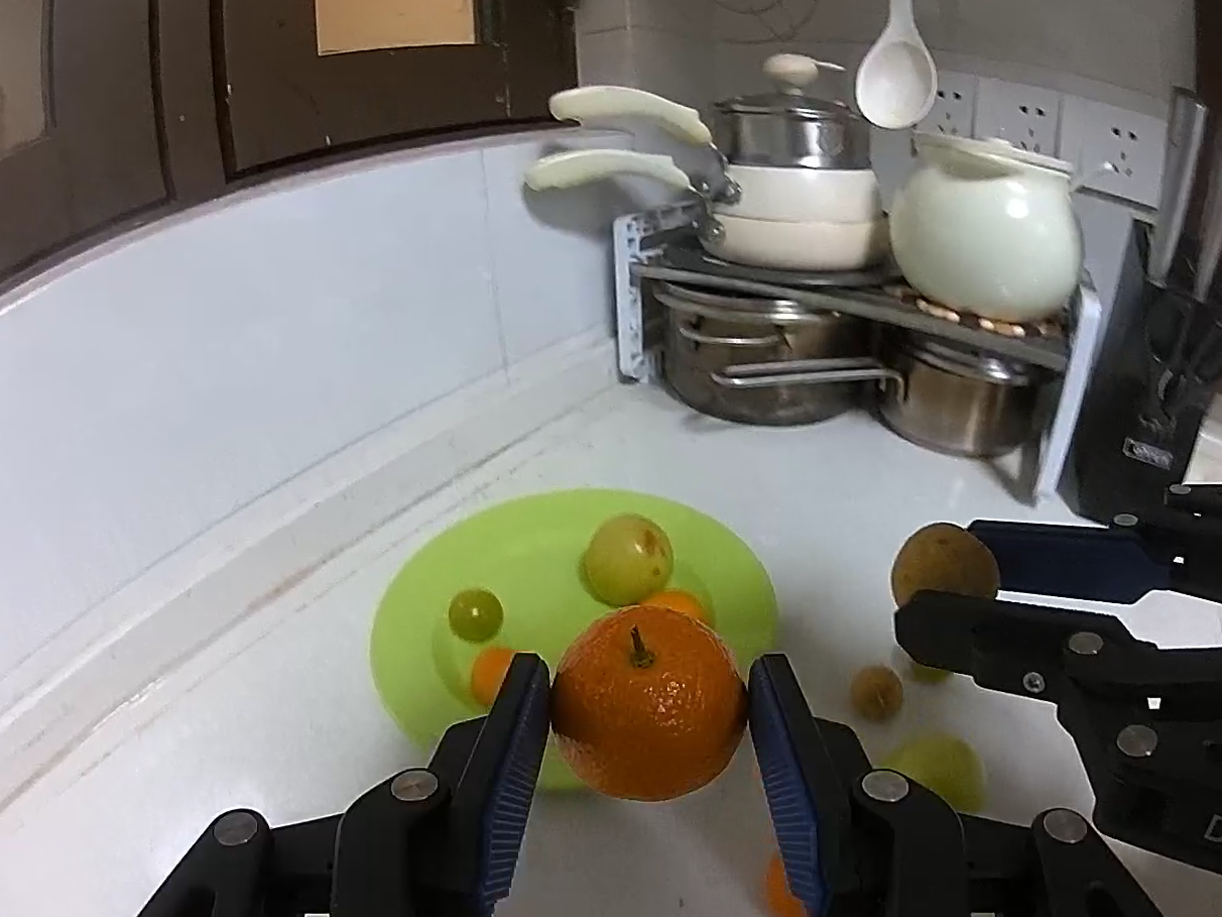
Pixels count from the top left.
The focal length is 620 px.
Prompt: Which half of the picture would contain the cream ceramic pot located at (983, 220), right or left, after a flip that keeps the left and right edges where they are?
Response: right

Prompt: If motion from the big orange located at (646, 707)'s position to the black knife block located at (1168, 352)'s position continued one more equal step, would it end up to the left or right of the black knife block located at (1168, 352)?
Response: right

Prompt: In image pixels, stepping by dx = x of the wall socket located at (1021, 115) minus x of the big orange located at (646, 707) moves you which way, left or right?
Response: right

Prompt: If the robot was trying to centre the cream ceramic pot located at (983, 220), did its aim overshoot to the right?
Response: no

Prompt: Which way should the gripper drift, left or right, to steer clear of the black knife block located at (1168, 352)?
Response: left

